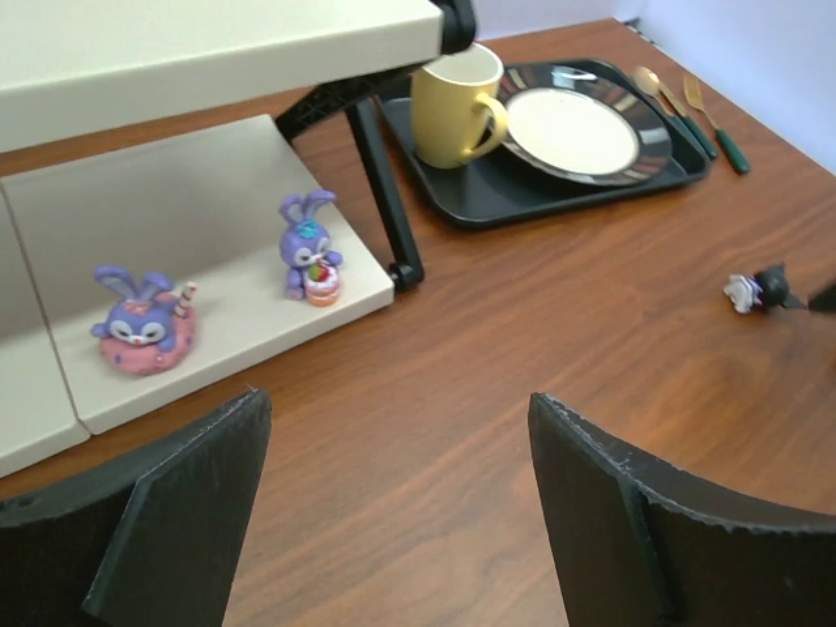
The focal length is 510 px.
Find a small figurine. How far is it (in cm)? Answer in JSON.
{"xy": [146, 333], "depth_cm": 30.2}
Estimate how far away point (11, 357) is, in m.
0.325
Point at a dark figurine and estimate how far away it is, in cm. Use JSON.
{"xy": [764, 290], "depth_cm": 45.9}
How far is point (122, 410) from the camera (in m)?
0.322
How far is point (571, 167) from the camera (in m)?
0.541
